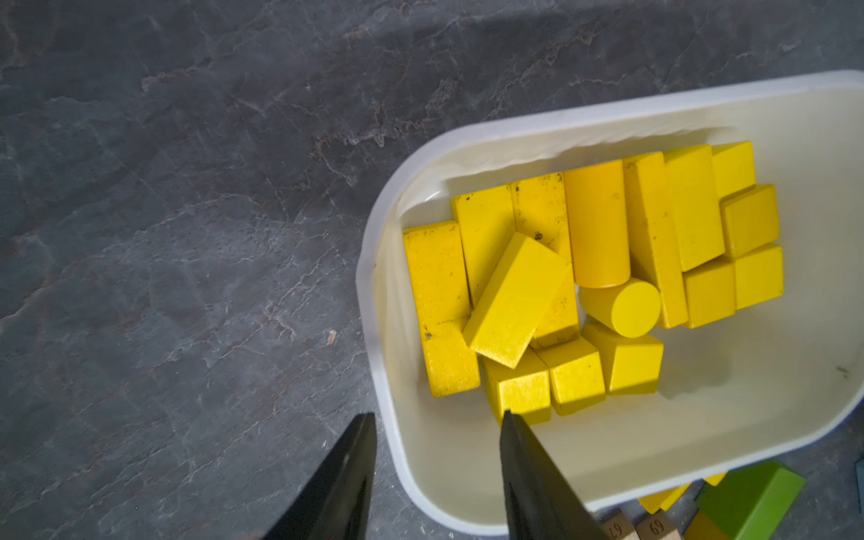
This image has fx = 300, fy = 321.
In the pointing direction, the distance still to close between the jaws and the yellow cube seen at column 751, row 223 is 90 millimetres.
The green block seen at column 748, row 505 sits 271 millimetres from the gripper's fingertips.
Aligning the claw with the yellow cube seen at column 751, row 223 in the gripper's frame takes 170 millimetres right and 32 millimetres up.
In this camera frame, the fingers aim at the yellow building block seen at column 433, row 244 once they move up.
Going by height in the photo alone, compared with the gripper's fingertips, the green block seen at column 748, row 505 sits lower.
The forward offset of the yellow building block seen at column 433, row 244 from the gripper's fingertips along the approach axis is 80 millimetres.
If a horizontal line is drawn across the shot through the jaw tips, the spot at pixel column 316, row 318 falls above it.
